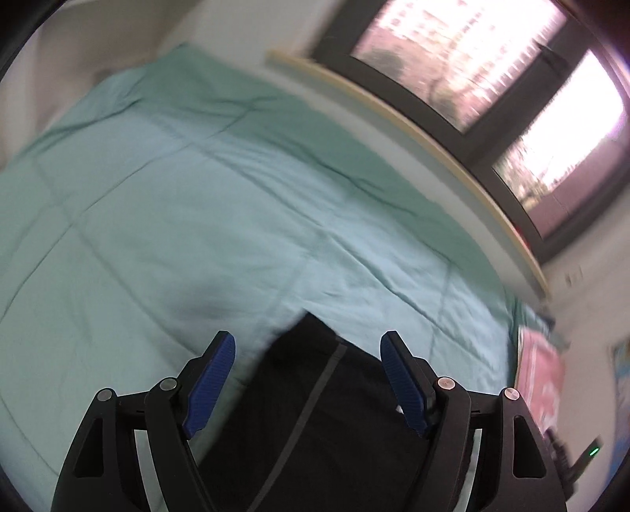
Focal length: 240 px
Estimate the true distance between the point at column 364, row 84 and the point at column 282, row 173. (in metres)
0.411 metres
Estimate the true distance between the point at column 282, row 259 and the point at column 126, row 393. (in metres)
0.328 metres
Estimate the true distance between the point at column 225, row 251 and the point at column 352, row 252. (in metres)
0.259 metres
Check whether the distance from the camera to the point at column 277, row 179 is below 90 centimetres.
Yes
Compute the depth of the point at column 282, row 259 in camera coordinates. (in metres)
0.420 metres
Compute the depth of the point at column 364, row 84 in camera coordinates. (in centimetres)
56.9 centimetres
